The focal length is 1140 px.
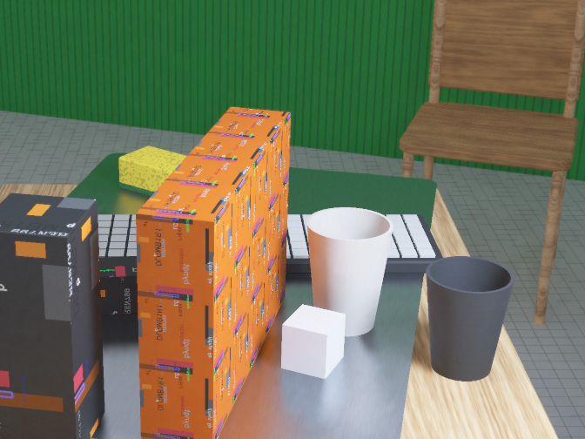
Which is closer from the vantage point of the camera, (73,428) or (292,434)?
(73,428)

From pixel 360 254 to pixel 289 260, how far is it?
0.174 m

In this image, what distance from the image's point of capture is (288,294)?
1.130m

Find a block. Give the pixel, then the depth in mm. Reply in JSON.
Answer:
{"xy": [312, 341], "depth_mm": 972}

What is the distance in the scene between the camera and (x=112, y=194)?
1.366m

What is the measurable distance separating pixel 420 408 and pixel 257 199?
8.66 inches

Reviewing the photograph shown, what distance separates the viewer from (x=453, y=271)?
1.012 metres

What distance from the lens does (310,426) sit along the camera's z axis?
911 mm

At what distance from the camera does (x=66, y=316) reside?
0.807 m

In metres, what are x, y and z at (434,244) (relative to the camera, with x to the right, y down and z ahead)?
(0.153, 0.027, 1.223)

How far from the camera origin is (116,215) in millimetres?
1262

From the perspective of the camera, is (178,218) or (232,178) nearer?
(178,218)

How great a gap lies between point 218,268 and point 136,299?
0.264 m

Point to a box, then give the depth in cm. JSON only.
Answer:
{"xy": [211, 273], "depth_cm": 82.0}

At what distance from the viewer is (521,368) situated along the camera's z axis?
1.012 metres

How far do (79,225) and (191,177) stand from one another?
11.0 cm

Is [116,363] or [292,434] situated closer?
[292,434]

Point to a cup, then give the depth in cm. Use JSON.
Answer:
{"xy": [348, 263], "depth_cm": 101.5}

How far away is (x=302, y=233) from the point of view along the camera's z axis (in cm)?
123.1

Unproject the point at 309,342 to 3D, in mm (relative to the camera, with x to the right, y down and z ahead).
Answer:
(15, 105, 974)
